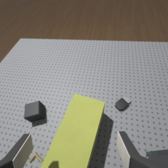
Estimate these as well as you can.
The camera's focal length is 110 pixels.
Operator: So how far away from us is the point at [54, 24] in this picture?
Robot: 179.8 cm
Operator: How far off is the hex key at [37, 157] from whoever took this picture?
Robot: 18.6 cm
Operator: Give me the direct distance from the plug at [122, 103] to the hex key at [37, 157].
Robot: 18.3 cm
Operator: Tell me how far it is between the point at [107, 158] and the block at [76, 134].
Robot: 7.5 cm
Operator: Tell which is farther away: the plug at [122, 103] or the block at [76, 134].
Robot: The plug
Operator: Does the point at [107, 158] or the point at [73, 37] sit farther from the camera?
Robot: The point at [73, 37]
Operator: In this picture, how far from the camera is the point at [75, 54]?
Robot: 32.9 cm
